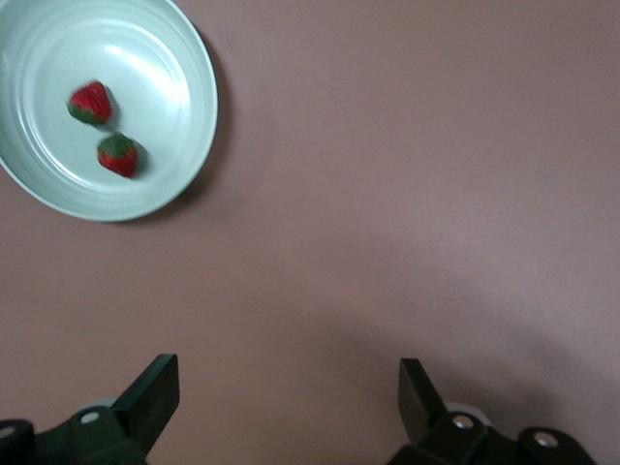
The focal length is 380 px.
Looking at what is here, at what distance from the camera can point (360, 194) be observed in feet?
1.121

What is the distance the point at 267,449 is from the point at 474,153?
35.4cm

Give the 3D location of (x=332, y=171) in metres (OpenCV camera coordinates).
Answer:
(0.018, -0.058, 0.338)

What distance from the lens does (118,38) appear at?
315mm

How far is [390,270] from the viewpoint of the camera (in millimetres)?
354

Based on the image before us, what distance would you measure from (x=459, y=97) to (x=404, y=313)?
20.3 centimetres

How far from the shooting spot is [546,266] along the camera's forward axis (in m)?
0.354

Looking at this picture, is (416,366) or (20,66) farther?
(20,66)

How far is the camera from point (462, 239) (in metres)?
0.349

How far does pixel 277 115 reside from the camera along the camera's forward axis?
0.330 meters

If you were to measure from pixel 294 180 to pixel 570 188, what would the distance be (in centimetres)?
25.2

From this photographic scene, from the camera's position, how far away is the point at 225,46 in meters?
0.320

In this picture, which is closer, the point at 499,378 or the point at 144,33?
the point at 144,33

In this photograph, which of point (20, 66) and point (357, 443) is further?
point (357, 443)

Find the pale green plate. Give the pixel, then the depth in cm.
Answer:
(146,59), 31.8 cm

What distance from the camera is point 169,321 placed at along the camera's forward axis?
0.361 metres

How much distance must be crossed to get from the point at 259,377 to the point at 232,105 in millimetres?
259

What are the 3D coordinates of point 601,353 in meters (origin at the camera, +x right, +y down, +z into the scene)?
(0.287, 0.116, 0.371)
